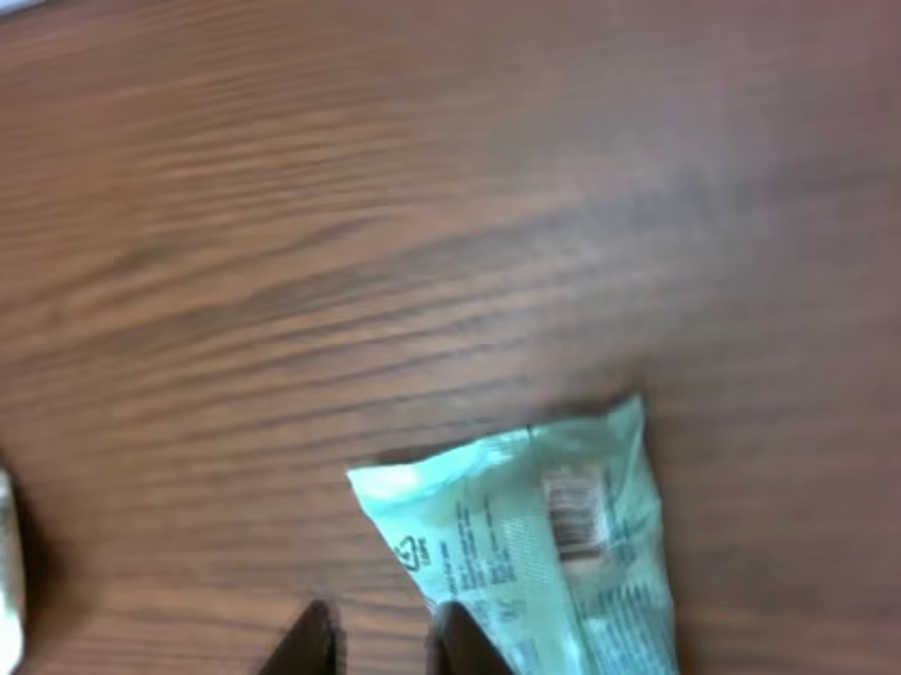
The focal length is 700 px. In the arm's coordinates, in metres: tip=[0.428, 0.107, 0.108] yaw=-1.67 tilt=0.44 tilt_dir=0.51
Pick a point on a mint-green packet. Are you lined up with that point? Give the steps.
Mint-green packet: at (515, 519)
Spot straight below the gripper: (481, 484)
Error right in the image ≈ 0.010 m
Error up in the image ≈ -0.008 m
Image right, in the arm's axes = (cos(yaw), sin(yaw)) = (cos(-1.67), sin(-1.67)) = (-0.099, -0.995)
Image up, in the arm's axes = (-sin(yaw), cos(yaw)) = (0.995, -0.099)
Move = error right * image right + error up * image up = 0.010 * (-0.099, -0.995) + (-0.008) * (0.995, -0.099) = (-0.009, -0.009) m
New position = tip + move = (0.428, 0.107) + (-0.009, -0.009) = (0.419, 0.098) m
Distance to move = sqrt((-0.009)^2 + (-0.009)^2) = 0.013 m
Lined up (within 0.02 m)? 0.013 < 0.02, so yes
